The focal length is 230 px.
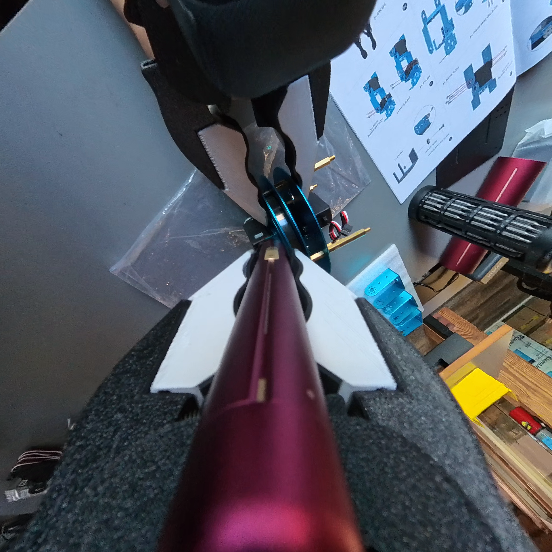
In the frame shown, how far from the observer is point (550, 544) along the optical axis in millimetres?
4696

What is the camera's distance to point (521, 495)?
486.5 cm

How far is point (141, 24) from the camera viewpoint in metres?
0.096

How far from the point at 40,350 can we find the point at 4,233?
146mm

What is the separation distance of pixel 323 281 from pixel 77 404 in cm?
42.4

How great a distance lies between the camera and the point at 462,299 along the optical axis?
2489 mm

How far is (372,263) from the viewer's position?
414 millimetres

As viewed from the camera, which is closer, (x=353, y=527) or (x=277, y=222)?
(x=353, y=527)

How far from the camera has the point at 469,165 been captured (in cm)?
37.6

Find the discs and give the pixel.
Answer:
[298, 221]

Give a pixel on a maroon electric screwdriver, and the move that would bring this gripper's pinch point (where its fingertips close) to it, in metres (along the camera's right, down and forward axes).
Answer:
(268, 388), offset (-0.001, 0.037, -0.107)

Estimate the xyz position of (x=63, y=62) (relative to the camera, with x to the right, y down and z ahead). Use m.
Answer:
(-0.154, -0.155, 0.168)

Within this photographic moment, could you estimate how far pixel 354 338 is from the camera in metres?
0.077

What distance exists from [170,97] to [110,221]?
0.535ft

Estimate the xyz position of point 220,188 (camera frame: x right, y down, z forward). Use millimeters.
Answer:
(-39, -62, 163)

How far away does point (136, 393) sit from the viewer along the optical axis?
6.2 centimetres

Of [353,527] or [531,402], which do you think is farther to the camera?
[531,402]

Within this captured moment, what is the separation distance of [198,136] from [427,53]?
0.297 meters

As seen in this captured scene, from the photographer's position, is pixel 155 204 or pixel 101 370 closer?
pixel 155 204
